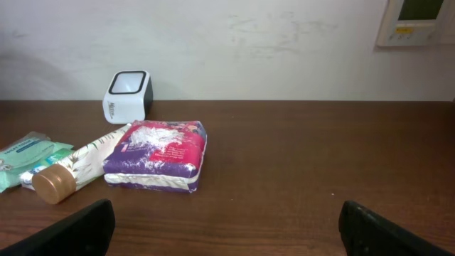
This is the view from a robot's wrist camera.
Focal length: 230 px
(1) Determine if the end effector, advanced 19 inches along its pointing direction, would still be short of the teal tissue packet at <33, 148>. (Y/N)
Solution: N
(2) left shift needed to align gripper with the teal tissue packet at <33, 148>? (Y/N)
Solution: Y
